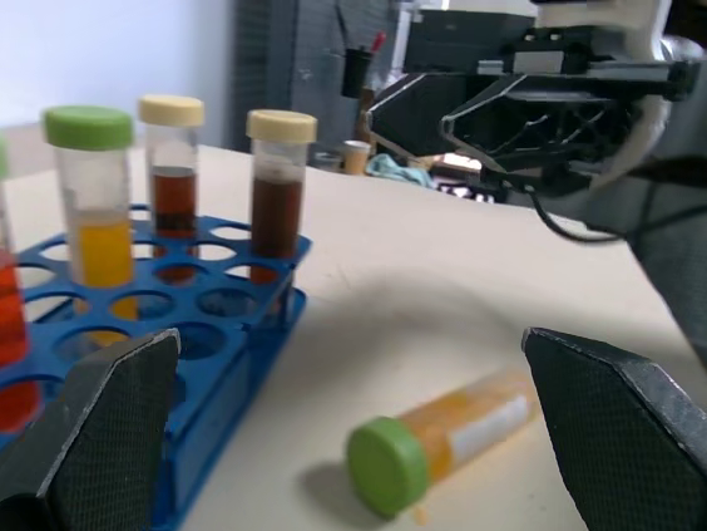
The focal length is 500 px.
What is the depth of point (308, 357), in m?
0.278
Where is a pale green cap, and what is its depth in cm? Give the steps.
Position in the image: (84, 128)
Opposite edges: (44, 128), (132, 128)
Size in pixels = 132 - 44 = 88 px
True size ≈ 3.3 cm
Depth = focal length * true size / size in pixels = 500 * 3.3 / 88 = 18.8 cm
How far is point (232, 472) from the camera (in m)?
0.198
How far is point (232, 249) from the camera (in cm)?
28.7
